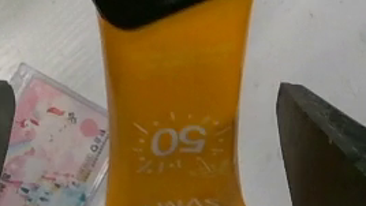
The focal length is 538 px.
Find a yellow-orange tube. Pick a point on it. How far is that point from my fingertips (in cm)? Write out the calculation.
Where the fingertips would meet: pixel (142, 95), depth ≈ 14.9 cm
Yellow-orange tube: pixel (172, 98), depth ≈ 11.5 cm
Forward = object depth − fingertip depth = 11.5 − 14.9 = -3.4 cm
Right of the fingertips ≈ 0.8 cm
Down from the fingertips ≈ -0.3 cm
Distance = √(forward² + right² + down²) = √((-3.4)² + 0.8² + (-0.3)²) = 3.5 cm
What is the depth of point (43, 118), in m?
0.256
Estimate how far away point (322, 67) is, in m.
0.322
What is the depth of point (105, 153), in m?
0.261
